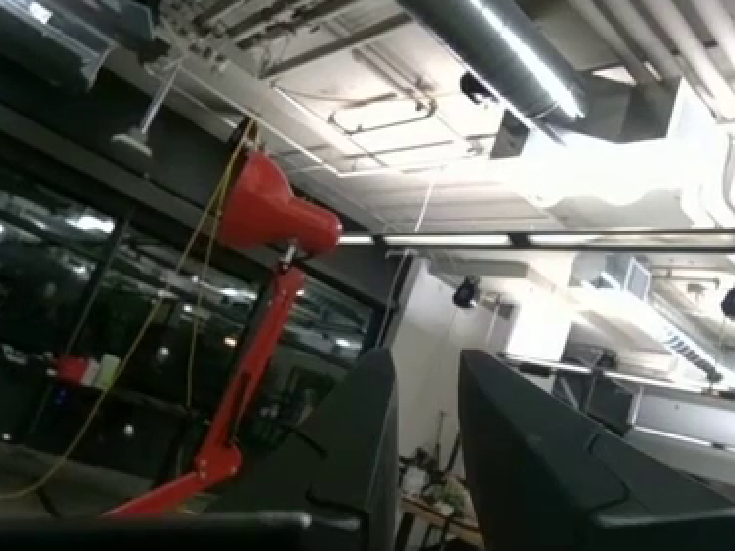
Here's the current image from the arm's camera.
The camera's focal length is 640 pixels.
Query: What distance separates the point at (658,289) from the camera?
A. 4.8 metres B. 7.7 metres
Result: A.
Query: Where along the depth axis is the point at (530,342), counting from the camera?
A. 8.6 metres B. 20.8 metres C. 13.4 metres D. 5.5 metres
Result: D.
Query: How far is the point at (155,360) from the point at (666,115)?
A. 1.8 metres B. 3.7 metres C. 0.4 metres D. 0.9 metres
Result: B.
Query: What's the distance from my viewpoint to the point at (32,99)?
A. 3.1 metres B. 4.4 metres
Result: B.
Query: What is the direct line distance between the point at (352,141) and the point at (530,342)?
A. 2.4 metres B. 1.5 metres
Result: A.
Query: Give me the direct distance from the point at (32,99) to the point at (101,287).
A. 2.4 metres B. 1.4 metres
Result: B.
